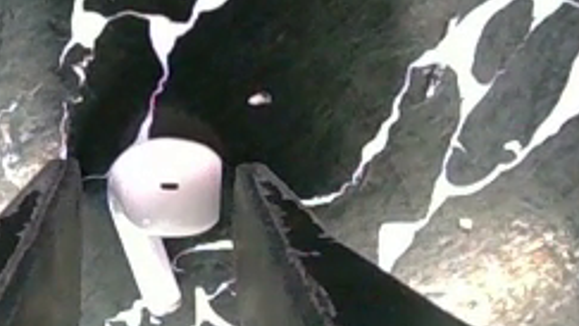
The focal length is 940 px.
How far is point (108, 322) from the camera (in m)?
0.162
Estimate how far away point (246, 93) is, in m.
0.148
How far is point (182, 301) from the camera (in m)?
0.159
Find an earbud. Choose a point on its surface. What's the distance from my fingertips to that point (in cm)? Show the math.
Where the fingertips would meet: at (150, 179), depth: about 14.9 cm
Earbud: at (165, 179), depth: about 14.5 cm
Forward = object depth - fingertip depth = 14.5 - 14.9 = -0.4 cm
Right of the fingertips: about 0.2 cm
Down from the fingertips: about 0.0 cm
Total distance = sqrt(forward^2 + right^2 + down^2) = sqrt((-0.4)^2 + 0.2^2 + 0.0^2) = 0.4 cm
